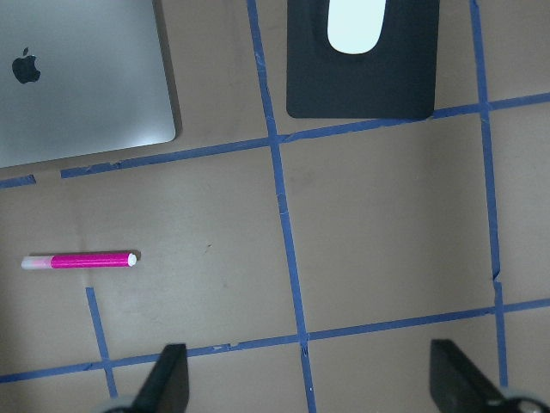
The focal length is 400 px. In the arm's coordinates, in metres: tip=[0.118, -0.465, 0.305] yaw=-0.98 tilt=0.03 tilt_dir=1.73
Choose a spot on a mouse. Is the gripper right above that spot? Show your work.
Mouse: at (354, 25)
Going straight down, the gripper lands at: (295, 234)
Gap right in the picture ≈ 0.066 m
Gap up in the picture ≈ 0.229 m
Picture right, in the arm's axes = (cos(yaw), sin(yaw)) = (cos(-0.98), sin(-0.98)) = (0.557, -0.830)
Picture up, in the arm's axes = (-sin(yaw), cos(yaw)) = (0.830, 0.557)
Move = gap right × picture right + gap up × picture up = 0.066 × (0.557, -0.830) + 0.229 × (0.830, 0.557) = (0.227, 0.073) m
Goal = tip + move = (0.118, -0.465) + (0.227, 0.073) = (0.345, -0.392) m
Length of the move = √(0.227² + 0.073²) = 0.238 m
Lined up (within 0.02 m)? 0.238 ≥ 0.02, so no
